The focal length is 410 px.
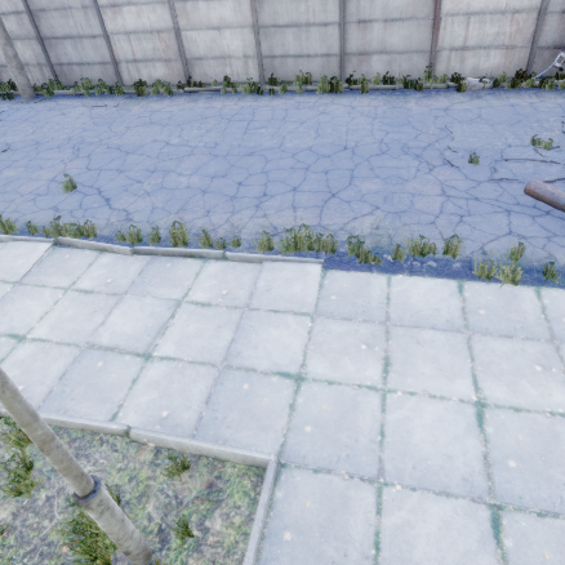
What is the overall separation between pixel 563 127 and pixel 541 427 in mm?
8345

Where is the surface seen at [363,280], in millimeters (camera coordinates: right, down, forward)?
(1224, -59, 6243)

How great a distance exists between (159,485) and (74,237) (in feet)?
17.0

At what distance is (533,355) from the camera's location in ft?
16.5

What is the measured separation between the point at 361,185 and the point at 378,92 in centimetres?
601

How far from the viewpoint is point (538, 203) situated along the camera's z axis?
728 cm

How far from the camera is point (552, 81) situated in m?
11.2

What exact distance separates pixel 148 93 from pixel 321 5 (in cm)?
690

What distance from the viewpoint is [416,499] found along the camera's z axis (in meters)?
4.04

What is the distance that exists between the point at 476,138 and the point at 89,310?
8.92 m

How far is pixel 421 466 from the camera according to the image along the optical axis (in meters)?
4.25

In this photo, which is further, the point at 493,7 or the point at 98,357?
the point at 493,7

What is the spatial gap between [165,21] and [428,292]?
13511 mm

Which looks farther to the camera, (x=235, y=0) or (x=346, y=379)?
(x=235, y=0)

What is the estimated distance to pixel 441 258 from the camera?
21.1 feet

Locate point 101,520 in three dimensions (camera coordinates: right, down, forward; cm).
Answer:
(-130, 169, 321)

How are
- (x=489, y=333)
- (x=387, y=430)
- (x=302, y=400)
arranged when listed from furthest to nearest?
(x=489, y=333)
(x=302, y=400)
(x=387, y=430)

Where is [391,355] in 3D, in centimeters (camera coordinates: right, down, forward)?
(136, 87, 522)

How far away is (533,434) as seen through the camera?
4.36 meters

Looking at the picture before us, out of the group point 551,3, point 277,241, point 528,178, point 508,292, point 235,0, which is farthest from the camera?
point 235,0

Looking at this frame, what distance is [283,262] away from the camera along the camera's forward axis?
6.59 metres

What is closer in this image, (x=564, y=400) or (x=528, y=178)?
(x=564, y=400)

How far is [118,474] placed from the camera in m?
4.51
